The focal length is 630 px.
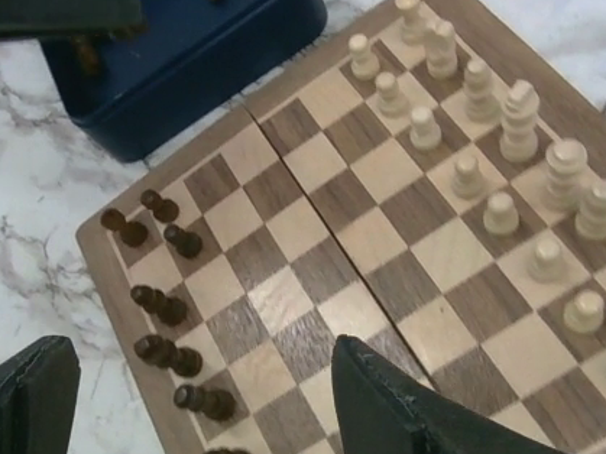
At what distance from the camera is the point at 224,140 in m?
0.401

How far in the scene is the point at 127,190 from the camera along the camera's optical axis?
16.24 inches

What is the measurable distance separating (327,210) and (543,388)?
142mm

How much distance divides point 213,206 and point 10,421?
0.965 feet

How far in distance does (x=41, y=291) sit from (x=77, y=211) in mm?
64

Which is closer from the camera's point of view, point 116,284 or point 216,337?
point 216,337

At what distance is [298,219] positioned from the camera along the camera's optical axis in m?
0.365

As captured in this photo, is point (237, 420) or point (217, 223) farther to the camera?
point (217, 223)

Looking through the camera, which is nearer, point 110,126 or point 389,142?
point 389,142

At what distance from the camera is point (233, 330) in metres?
0.351

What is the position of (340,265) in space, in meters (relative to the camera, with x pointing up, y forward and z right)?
(-0.021, 0.346, 0.019)

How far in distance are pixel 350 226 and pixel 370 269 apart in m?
0.028

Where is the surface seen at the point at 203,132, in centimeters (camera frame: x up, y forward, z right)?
(6.1, 41.0, -6.6)

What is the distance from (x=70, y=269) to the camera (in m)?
0.434

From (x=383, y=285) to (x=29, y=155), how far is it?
12.51 inches

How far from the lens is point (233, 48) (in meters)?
0.409

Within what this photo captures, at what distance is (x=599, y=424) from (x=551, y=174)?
111 millimetres

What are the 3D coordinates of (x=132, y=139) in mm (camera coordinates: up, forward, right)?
(61, 429, -119)

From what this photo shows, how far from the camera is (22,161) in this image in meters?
0.490

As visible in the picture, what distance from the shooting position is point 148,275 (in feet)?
1.254

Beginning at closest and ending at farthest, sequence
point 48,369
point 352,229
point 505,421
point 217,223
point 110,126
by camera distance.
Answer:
point 48,369, point 505,421, point 352,229, point 217,223, point 110,126

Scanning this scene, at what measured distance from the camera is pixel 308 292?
34.6 cm

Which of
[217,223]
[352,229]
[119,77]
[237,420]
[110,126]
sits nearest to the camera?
[237,420]
